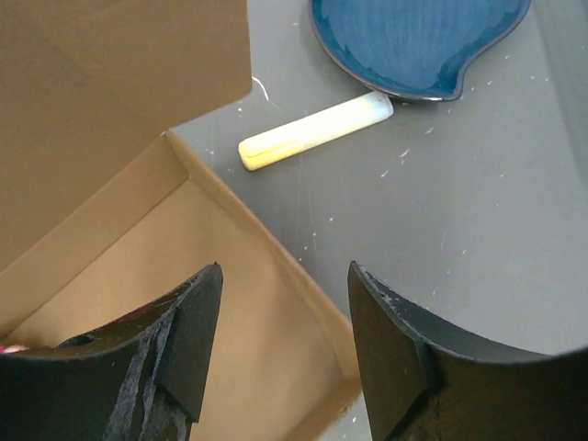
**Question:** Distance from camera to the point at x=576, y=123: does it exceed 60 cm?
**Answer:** no

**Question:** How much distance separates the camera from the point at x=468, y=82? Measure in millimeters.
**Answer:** approximately 278 mm

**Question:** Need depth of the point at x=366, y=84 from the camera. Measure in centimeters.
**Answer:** approximately 25.1 cm

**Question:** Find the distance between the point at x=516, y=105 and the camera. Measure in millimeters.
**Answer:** approximately 269 mm

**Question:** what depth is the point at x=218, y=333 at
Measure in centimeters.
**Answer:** approximately 24.3 cm

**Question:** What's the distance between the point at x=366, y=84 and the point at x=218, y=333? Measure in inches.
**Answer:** approximately 7.9 in

